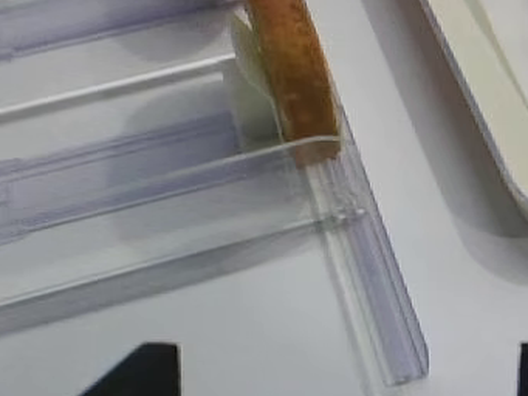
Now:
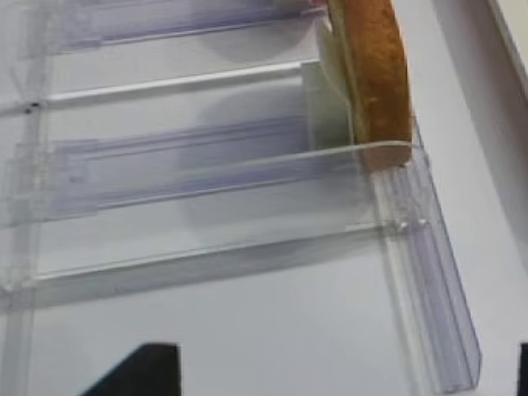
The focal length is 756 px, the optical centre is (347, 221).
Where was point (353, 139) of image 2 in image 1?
[282, 136]
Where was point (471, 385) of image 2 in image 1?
[422, 374]
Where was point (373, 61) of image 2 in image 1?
[288, 56]
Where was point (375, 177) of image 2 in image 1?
[309, 170]
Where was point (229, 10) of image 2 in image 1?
[144, 6]
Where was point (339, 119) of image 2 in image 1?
[265, 115]
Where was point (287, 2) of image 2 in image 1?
out of view
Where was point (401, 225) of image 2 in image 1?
[340, 217]
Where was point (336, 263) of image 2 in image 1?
[278, 263]
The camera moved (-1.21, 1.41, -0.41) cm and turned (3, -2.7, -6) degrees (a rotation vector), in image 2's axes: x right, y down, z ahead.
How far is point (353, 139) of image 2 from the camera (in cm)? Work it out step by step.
Same point in image 1: (282, 136)
Lens distortion: small
With the camera's turn undone = (282, 136) rotated by (-3, 2.7, 6) degrees = (325, 172)
Disparity in y = 172 - 139 = 33 px
Pixels from centre = 172 - 221 = -49 px
Depth = (focal length * move down - pixels from centre * move ahead) / disparity = (756 * 1.41 - (-49) * (-0.41)) / 33 = (1065.96 - 20.09) / 33 = 1045.87 / 33 = 31.7 cm
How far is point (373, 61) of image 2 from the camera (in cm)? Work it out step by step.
Same point in image 1: (288, 56)
Lens distortion: small
With the camera's turn undone = (288, 56) rotated by (-3, 2.7, 6) degrees = (339, 94)
Disparity in x = 339 - 373 = -34 px
Pixels from centre = 339 - 347 = -8 px
Depth = (focal length * move right - pixels from centre * move ahead) / disparity = (756 * (-1.21) - (-8) * (-0.41)) / (-34) = (-914.76 - 3.28) / (-34) = -918.04 / (-34) = 27.0 cm
